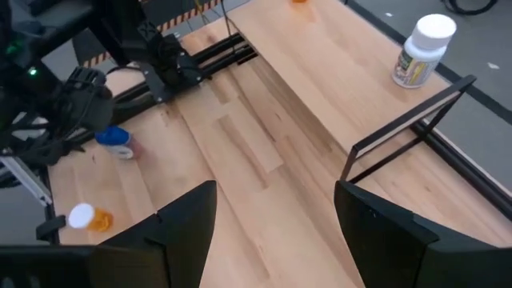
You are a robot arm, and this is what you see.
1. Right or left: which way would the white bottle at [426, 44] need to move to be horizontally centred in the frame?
left
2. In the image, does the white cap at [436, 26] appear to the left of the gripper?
no
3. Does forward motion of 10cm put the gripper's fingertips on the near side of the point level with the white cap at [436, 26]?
yes
